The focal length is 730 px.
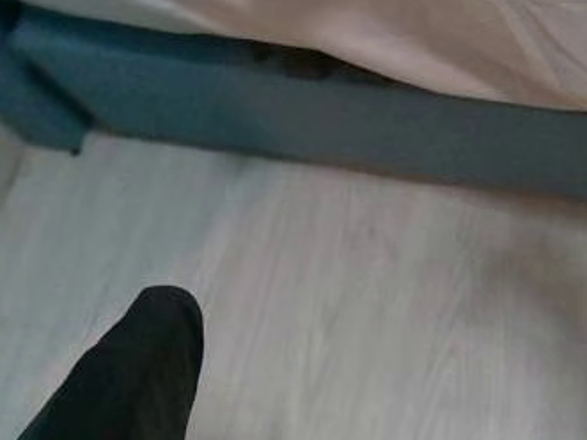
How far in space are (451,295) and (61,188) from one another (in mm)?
499

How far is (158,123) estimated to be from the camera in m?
0.85

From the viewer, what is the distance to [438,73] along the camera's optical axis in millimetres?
529

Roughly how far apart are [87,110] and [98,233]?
14.8cm

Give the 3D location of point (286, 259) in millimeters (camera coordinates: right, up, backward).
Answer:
(-7, -44, -799)

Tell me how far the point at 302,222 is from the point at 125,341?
0.72 m

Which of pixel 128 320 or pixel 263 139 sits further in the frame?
pixel 263 139

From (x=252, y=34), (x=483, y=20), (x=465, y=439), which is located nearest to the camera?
(x=483, y=20)

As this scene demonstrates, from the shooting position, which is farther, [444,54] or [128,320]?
[444,54]

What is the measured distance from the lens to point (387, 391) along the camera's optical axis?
0.71 meters

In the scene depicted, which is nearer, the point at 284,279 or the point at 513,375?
the point at 513,375

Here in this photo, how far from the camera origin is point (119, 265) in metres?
0.85

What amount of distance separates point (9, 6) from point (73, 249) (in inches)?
11.35

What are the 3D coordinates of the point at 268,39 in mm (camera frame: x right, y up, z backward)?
(-19, 142, -576)

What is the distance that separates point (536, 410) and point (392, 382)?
139 millimetres

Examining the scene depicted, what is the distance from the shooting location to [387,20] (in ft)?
1.64

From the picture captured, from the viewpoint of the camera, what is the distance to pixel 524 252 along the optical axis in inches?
28.53

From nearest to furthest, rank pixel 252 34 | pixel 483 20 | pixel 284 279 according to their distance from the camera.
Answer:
pixel 483 20, pixel 252 34, pixel 284 279

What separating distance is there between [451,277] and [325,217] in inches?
6.17

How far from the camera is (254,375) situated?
2.481ft

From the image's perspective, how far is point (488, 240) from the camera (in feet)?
2.43

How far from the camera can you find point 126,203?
88.5 cm

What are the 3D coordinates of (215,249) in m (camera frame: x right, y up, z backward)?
(-0.087, -0.033, -0.829)
